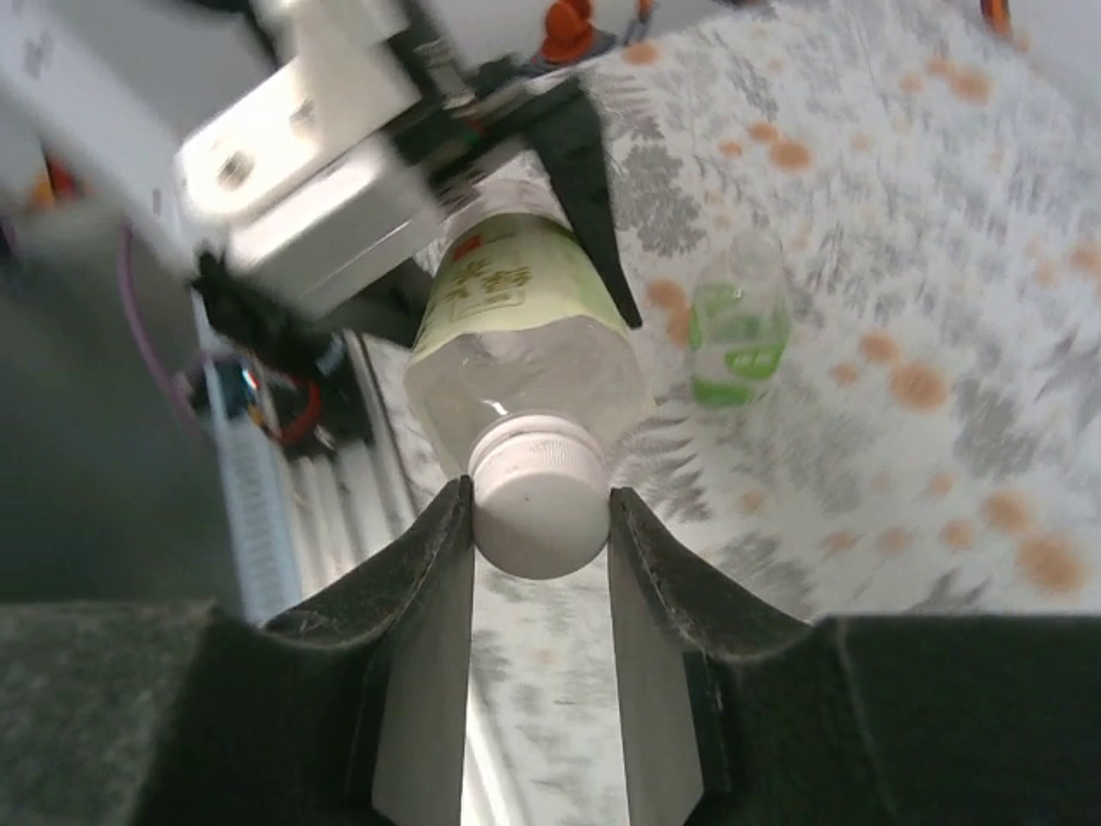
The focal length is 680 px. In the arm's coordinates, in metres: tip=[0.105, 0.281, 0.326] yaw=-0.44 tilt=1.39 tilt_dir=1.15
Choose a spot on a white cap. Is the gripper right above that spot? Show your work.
White cap: at (541, 501)
Going straight down, the gripper lands at: (546, 497)
Error right in the image ~ 0.000 m
Error up in the image ~ -0.004 m
Image right, in the arm's axes = (cos(yaw), sin(yaw)) = (cos(-0.44), sin(-0.44)) = (0.905, -0.426)
Image up, in the arm's axes = (-sin(yaw), cos(yaw)) = (0.426, 0.905)
Move = error right * image right + error up * image up = 0.000 * (0.905, -0.426) + (-0.004) * (0.426, 0.905) = (-0.002, -0.004) m
New position = tip + move = (0.105, 0.281) + (-0.002, -0.004) = (0.103, 0.277) m
Length of the move = sqrt((-0.002)**2 + (-0.004)**2) = 0.004 m
Lined up (within 0.02 m)? 0.004 < 0.02, so yes
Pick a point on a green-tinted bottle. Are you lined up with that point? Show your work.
Green-tinted bottle: at (742, 329)
Going straight down, the gripper lands at: (546, 497)
Error right in the image ~ 0.097 m
Error up in the image ~ 0.195 m
Image right, in the arm's axes = (cos(yaw), sin(yaw)) = (cos(-0.44), sin(-0.44)) = (0.905, -0.426)
Image up, in the arm's axes = (-sin(yaw), cos(yaw)) = (0.426, 0.905)
Move = error right * image right + error up * image up = 0.097 * (0.905, -0.426) + 0.195 * (0.426, 0.905) = (0.171, 0.135) m
New position = tip + move = (0.105, 0.281) + (0.171, 0.135) = (0.276, 0.416) m
Length of the move = sqrt(0.171**2 + 0.135**2) = 0.218 m
Lined up (within 0.02 m)? 0.218 >= 0.02, so no
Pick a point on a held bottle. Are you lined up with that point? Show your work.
Held bottle: at (518, 326)
Going straight down, the gripper lands at: (546, 497)
Error right in the image ~ -0.008 m
Error up in the image ~ 0.046 m
Image right, in the arm's axes = (cos(yaw), sin(yaw)) = (cos(-0.44), sin(-0.44)) = (0.905, -0.426)
Image up, in the arm's axes = (-sin(yaw), cos(yaw)) = (0.426, 0.905)
Move = error right * image right + error up * image up = -0.008 * (0.905, -0.426) + 0.046 * (0.426, 0.905) = (0.012, 0.045) m
New position = tip + move = (0.105, 0.281) + (0.012, 0.045) = (0.117, 0.326) m
Length of the move = sqrt(0.012**2 + 0.045**2) = 0.047 m
Lined up (within 0.02 m)? 0.047 >= 0.02, so no
